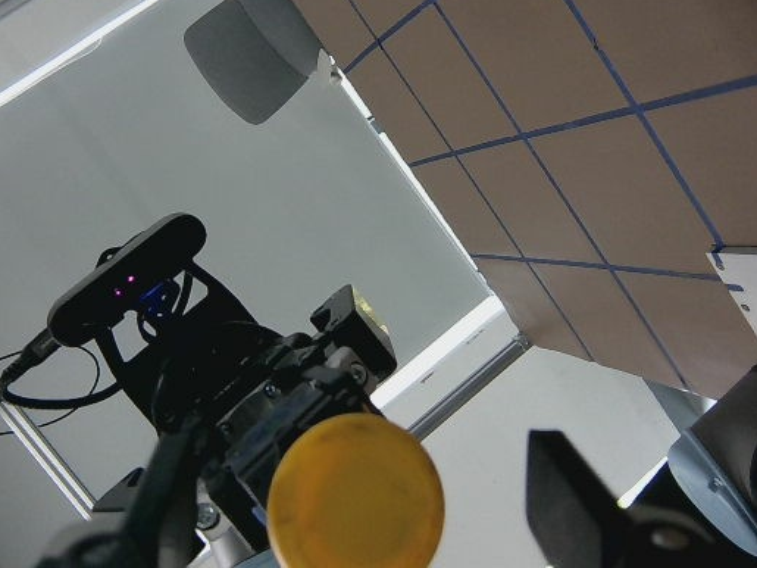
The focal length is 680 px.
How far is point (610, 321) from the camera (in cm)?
114.4
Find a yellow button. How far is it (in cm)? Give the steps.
Position in the image: (354, 495)
Opposite edges: (271, 490), (441, 490)
Apparent size = 441 - 271 = 170 px
True size: about 4.3 cm
Distance from the camera = focal length * true size / apparent size = 680 * 4.3 / 170 = 17.2 cm
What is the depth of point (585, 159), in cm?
90.8
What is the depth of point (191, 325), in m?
0.33
